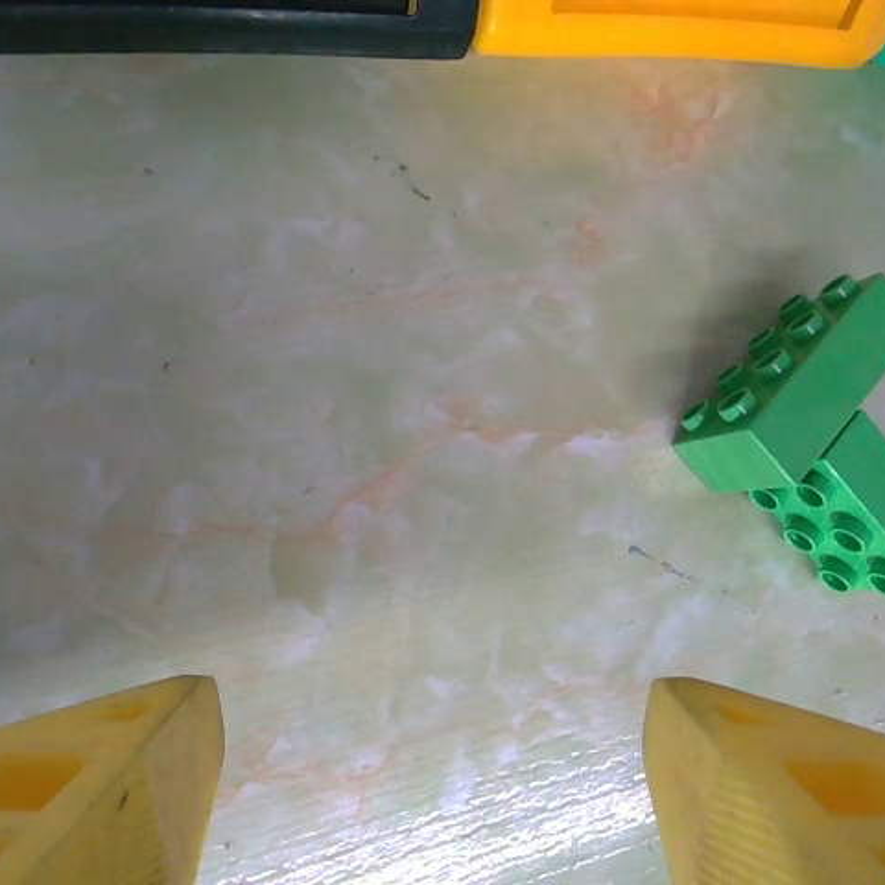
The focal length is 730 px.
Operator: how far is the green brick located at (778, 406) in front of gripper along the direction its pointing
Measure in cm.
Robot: 9.1 cm
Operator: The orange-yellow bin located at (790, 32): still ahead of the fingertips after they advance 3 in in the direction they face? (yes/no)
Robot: yes
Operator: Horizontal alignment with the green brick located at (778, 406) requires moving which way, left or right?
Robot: right
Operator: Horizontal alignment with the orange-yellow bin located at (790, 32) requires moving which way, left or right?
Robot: right
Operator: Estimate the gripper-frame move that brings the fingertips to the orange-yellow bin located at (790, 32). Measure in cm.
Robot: 9.2 cm to the right, 7.5 cm up and 14.9 cm forward
